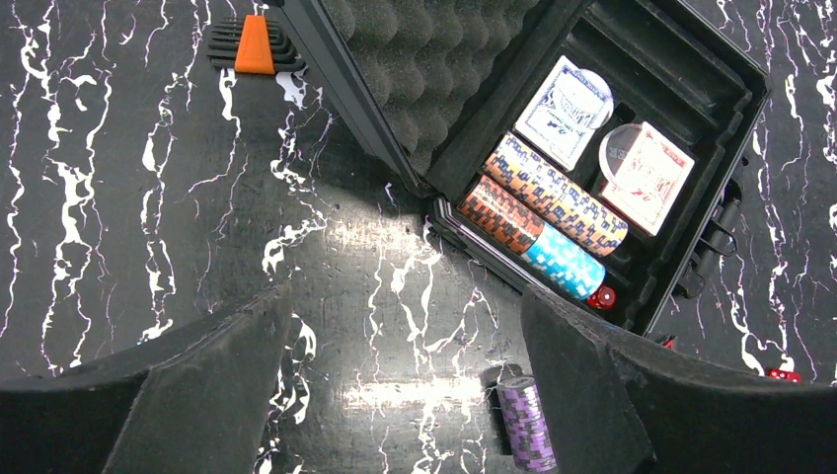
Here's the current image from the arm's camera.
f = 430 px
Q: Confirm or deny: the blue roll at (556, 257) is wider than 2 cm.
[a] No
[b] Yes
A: [b]
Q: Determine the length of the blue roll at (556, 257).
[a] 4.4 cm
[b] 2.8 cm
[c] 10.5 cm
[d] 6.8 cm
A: [d]
